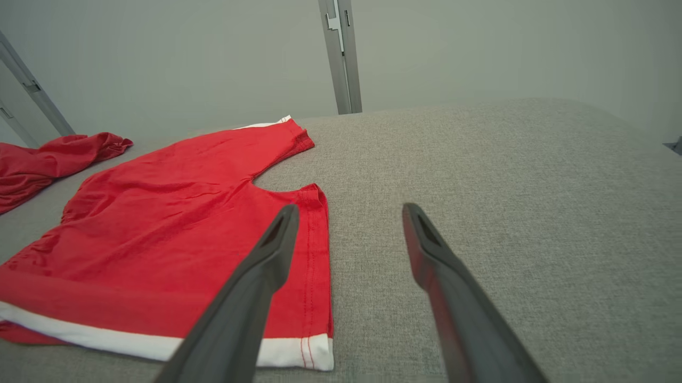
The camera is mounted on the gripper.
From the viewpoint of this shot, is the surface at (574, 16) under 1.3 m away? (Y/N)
Y.
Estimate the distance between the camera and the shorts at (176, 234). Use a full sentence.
In this image, the depth of the shorts at (176, 234) is roughly 0.239 m.
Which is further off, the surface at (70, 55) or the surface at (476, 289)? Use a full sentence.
Of the surface at (70, 55) and the surface at (476, 289), the more distant from the viewpoint is the surface at (70, 55).
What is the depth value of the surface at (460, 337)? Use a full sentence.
The range from the camera to the surface at (460, 337) is 0.061 m.
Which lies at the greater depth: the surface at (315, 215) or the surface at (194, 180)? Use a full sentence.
From the camera's viewpoint, the farther of the surface at (315, 215) and the surface at (194, 180) is the surface at (194, 180).
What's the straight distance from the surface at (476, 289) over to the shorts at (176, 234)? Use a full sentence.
The real-world distance between the surface at (476, 289) and the shorts at (176, 234) is approximately 0.253 m.
